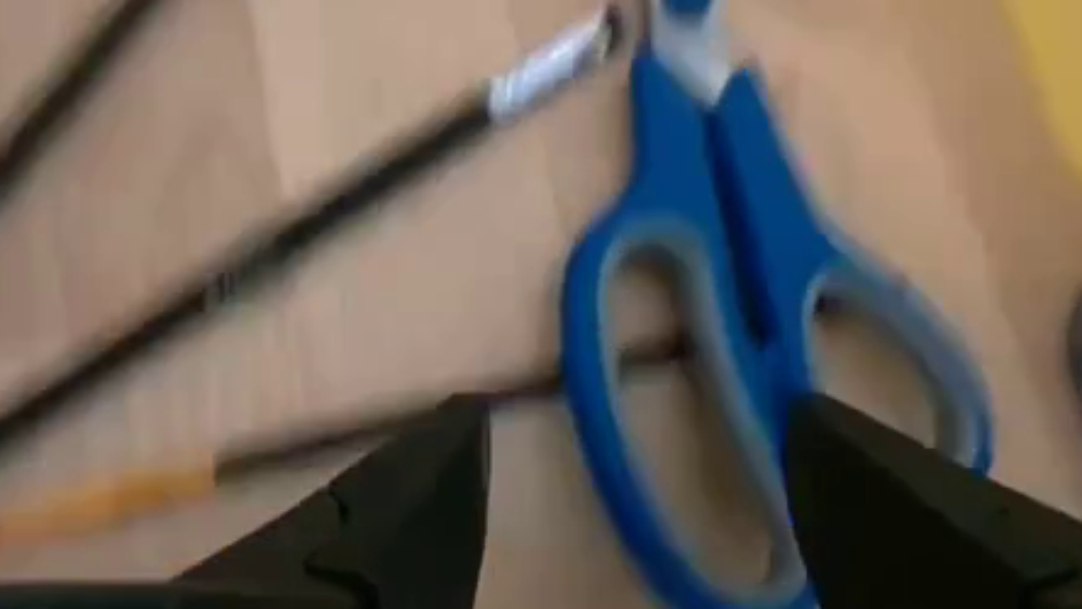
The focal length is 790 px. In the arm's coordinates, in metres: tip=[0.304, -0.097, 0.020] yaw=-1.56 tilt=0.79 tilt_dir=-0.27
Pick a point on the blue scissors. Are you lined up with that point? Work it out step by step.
Blue scissors: pixel (749, 381)
Spot straight below the gripper: (592, 438)
Gap right in the image ≈ 0.027 m
Gap up in the image ≈ 0.011 m
Image right, in the arm's axes = (cos(yaw), sin(yaw)) = (cos(-1.56), sin(-1.56)) = (0.011, -1.000)
Image up, in the arm's axes = (-sin(yaw), cos(yaw)) = (1.000, 0.011)
Move = gap right · image right + gap up · image up = 0.027 · (0.011, -1.000) + 0.011 · (1.000, 0.011) = (0.011, -0.027) m
New position = tip + move = (0.304, -0.097) + (0.011, -0.027) = (0.315, -0.124) m
Length of the move = √(0.011² + (-0.027)²) = 0.029 m
Lined up (within 0.02 m)? 0.029 ≥ 0.02, so no
